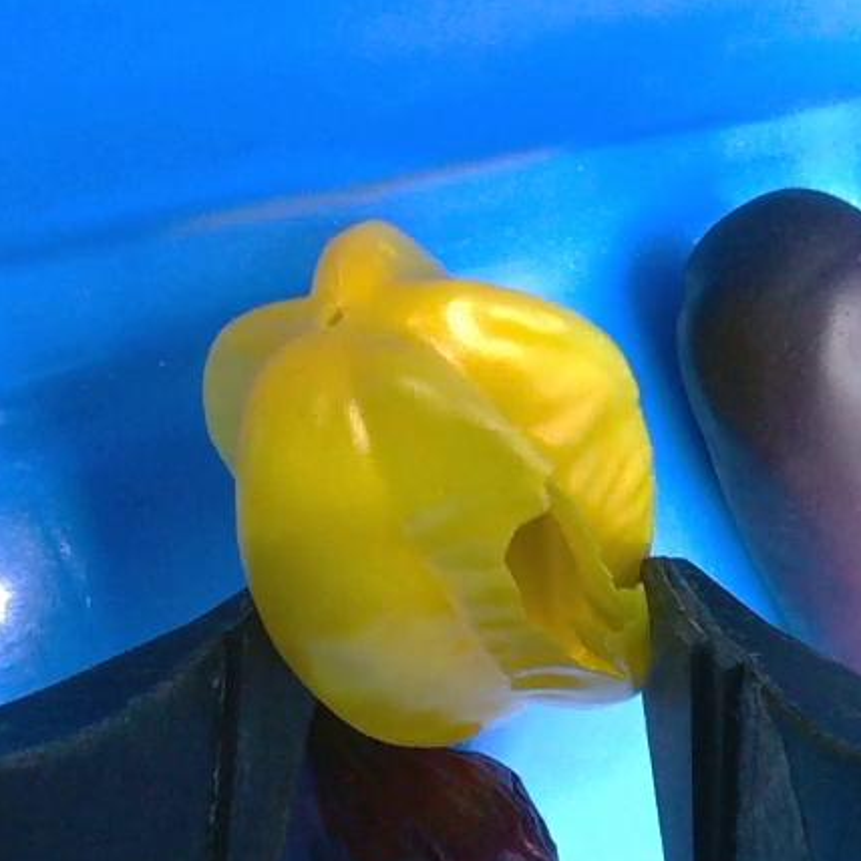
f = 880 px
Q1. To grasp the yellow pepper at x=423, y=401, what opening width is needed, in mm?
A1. That'd be about 53 mm.

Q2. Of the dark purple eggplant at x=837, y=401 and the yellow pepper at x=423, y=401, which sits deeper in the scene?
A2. I'd go with the dark purple eggplant.

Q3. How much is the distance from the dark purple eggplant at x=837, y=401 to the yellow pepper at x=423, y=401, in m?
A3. About 0.072 m.

